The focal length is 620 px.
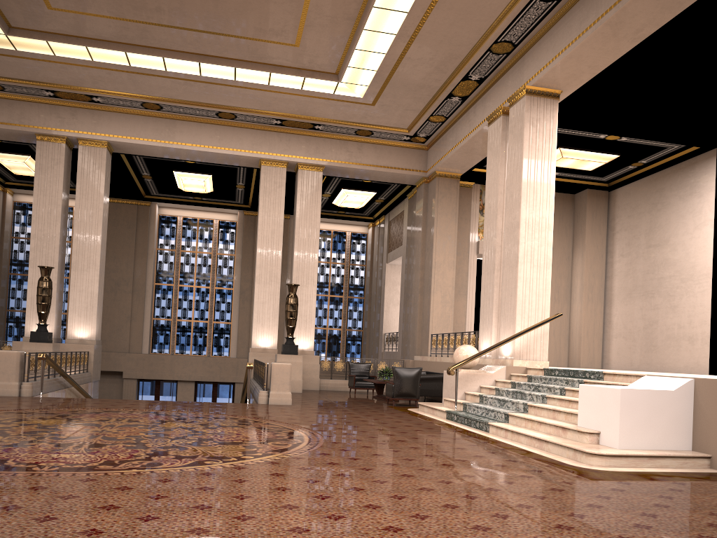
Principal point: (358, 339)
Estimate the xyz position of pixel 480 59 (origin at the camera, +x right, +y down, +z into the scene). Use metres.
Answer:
(2.52, -5.76, 12.71)

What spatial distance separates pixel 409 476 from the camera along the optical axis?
5.37 meters

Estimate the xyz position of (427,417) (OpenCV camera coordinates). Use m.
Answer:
(1.22, 1.37, 10.91)

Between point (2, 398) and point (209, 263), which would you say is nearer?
point (2, 398)

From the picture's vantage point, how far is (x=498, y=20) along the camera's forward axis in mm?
11313

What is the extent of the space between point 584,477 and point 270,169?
1378cm

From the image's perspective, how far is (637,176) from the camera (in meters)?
17.2

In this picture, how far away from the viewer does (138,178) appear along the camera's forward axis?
67.1ft

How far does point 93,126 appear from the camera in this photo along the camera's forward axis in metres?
16.1

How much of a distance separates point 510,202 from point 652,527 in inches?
361

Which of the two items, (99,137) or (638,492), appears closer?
(638,492)

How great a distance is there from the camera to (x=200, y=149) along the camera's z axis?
16694 mm

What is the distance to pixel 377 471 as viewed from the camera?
553cm

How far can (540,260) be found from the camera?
11.9 m

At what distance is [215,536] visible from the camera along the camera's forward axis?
11.1ft

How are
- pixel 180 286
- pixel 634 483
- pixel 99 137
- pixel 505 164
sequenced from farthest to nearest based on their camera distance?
pixel 180 286
pixel 99 137
pixel 505 164
pixel 634 483

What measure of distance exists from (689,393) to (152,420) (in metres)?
6.77

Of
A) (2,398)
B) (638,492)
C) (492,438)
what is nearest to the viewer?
(638,492)

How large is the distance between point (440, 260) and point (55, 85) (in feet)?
35.4

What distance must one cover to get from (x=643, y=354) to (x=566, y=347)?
2.62 meters

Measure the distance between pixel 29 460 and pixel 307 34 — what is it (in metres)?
10.3

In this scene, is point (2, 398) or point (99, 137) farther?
point (99, 137)

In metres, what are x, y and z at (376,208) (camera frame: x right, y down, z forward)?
(0.66, -4.88, 22.91)
